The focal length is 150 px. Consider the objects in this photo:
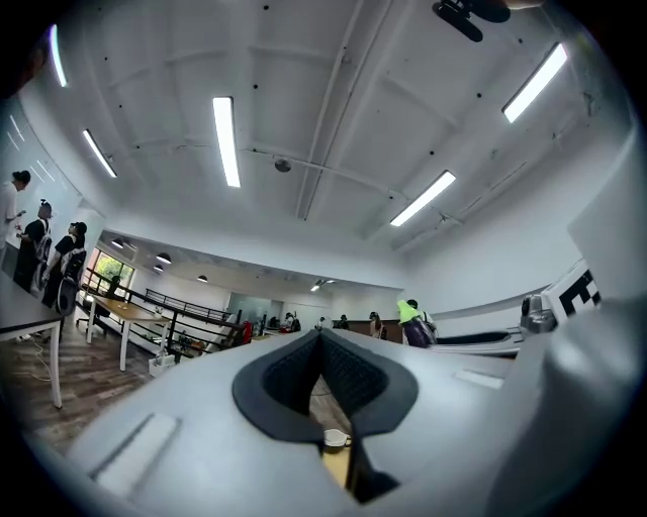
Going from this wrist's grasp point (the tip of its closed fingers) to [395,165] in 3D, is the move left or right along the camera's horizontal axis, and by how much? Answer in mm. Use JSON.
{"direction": "right", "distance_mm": 1239}

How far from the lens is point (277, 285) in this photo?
554.0cm

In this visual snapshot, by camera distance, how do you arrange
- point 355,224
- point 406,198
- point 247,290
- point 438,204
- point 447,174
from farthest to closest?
point 247,290
point 355,224
point 438,204
point 406,198
point 447,174

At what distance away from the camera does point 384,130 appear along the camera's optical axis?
172.3 centimetres

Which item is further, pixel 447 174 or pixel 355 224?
pixel 355 224

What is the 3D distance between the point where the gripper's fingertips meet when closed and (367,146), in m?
2.679

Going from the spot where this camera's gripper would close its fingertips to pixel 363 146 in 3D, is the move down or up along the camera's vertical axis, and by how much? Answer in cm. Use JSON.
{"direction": "up", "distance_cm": 176.0}

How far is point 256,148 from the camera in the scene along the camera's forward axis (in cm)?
220.1

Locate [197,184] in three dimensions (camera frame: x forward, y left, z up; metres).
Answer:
(2.901, 2.987, 1.769)

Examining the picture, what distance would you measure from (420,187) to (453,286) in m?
2.157

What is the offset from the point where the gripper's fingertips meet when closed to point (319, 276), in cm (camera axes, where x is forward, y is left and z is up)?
(309.7, 3.1, -35.3)

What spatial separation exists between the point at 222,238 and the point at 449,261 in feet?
16.231

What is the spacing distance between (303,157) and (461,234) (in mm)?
3602

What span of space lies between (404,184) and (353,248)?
1856 mm

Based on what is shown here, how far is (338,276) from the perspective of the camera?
3.317 m

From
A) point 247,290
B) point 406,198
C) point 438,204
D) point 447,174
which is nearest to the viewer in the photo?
point 447,174

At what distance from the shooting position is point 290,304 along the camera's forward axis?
17.760 ft

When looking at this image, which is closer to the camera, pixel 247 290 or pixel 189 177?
pixel 189 177

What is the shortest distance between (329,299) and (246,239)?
390.9cm

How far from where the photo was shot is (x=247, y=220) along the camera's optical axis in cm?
321.3

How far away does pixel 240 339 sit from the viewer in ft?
7.818

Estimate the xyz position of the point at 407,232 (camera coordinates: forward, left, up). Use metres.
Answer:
(3.578, -2.221, 0.623)

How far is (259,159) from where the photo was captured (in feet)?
7.820

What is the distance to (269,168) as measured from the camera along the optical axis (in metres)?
2.551

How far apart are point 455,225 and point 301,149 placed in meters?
3.611

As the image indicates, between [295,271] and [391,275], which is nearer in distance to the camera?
[295,271]

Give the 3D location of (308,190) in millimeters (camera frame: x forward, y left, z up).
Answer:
(2903, 243, 1337)
